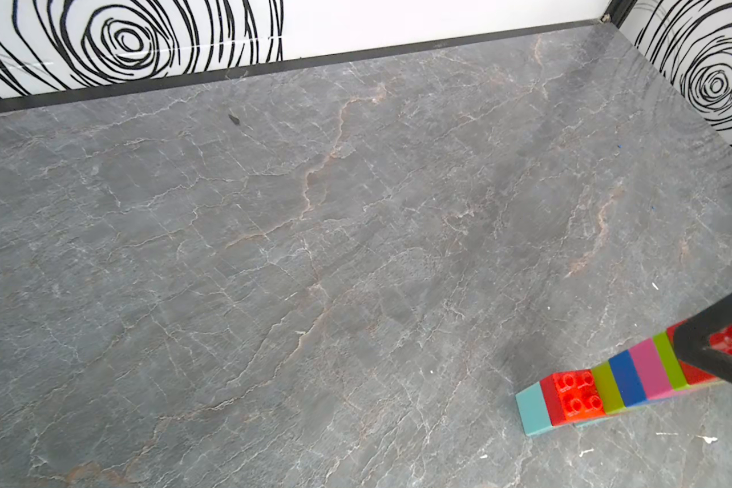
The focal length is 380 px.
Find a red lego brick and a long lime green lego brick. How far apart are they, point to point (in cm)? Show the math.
Red lego brick: at (577, 405), depth ≈ 26.4 cm
Long lime green lego brick: at (660, 338), depth ≈ 22.4 cm
Gap in the image plane ≈ 5.7 cm
Depth gap = 26.4 - 22.4 = 4.0 cm
Straight-line distance = √(gap in the image plane² + depth gap²) = √(5.7² + 4.0²) = 7.0 cm
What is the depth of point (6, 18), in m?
0.304
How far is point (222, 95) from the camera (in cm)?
37.3
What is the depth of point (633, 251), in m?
0.434
